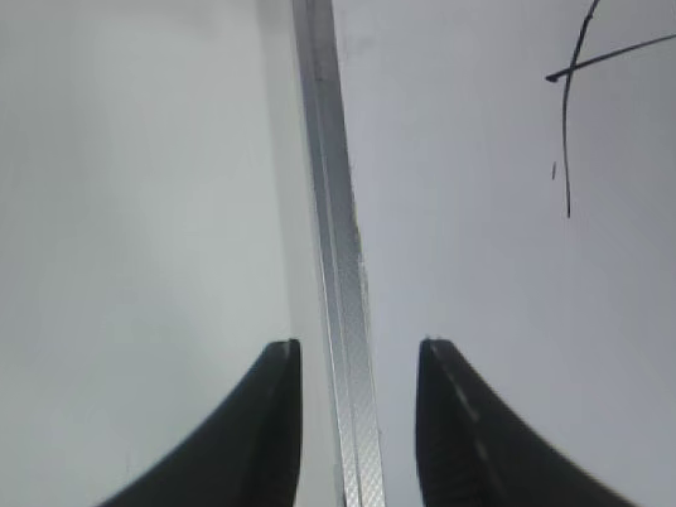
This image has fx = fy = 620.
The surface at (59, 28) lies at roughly 0.27 m from the camera.
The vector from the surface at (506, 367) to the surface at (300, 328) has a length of 0.10 m.
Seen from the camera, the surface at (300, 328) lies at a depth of 0.29 m.
